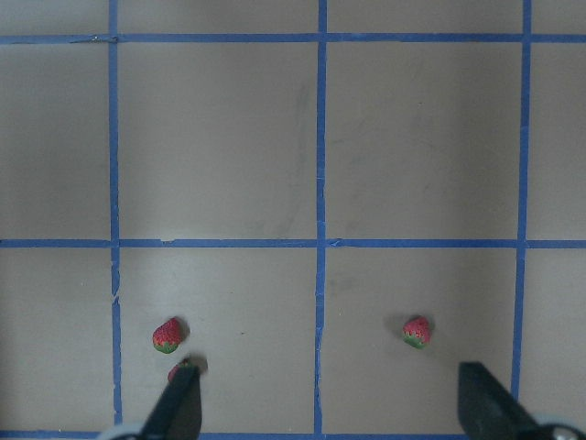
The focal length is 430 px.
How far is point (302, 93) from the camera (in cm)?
48.9
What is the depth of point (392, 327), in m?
0.504
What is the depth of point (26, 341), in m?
0.507
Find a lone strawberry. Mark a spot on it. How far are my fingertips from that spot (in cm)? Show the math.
Where the fingertips would meet: at (326, 374), depth: about 16.0 cm
Lone strawberry: at (417, 332), depth: about 47.6 cm
Ahead = object depth - fingertip depth = 47.6 - 16.0 = 31.6 cm
Right of the fingertips: about 12.5 cm
Down from the fingertips: about 6.6 cm
Distance = sqrt(ahead^2 + right^2 + down^2) = sqrt(31.6^2 + 12.5^2 + 6.6^2) = 34.6 cm
